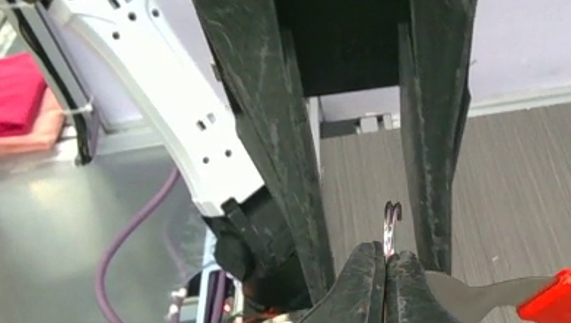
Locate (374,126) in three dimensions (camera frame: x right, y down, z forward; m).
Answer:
(0.115, -0.044, 0.792)

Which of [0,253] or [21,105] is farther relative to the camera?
[21,105]

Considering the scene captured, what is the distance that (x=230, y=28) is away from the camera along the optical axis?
0.151m

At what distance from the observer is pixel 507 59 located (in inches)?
31.78

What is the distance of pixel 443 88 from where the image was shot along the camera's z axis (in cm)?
15.2

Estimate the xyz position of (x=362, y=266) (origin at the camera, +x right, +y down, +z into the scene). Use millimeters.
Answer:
(16, 21, 127)

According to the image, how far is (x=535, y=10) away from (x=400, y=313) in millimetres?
754

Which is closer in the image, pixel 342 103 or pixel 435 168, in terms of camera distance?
pixel 435 168

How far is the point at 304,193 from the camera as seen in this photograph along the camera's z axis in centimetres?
15.8

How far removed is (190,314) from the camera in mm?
633

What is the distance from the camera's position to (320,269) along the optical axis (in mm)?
160

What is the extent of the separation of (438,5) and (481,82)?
72.8 centimetres

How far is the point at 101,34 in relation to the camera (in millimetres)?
474

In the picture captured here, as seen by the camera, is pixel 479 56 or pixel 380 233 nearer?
pixel 380 233

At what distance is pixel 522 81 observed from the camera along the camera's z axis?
83.0 centimetres

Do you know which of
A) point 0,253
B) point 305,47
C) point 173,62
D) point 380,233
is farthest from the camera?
point 0,253

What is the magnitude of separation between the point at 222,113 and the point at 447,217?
368 mm

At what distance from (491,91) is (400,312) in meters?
0.796

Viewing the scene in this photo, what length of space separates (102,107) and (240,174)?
1.355 feet

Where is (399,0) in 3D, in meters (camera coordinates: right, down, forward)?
(0.032, -0.045, 0.175)

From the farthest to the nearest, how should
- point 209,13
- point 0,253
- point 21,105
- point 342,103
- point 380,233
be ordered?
point 21,105 → point 342,103 → point 0,253 → point 380,233 → point 209,13

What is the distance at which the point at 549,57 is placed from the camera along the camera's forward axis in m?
0.802

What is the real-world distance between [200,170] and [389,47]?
32.6 centimetres
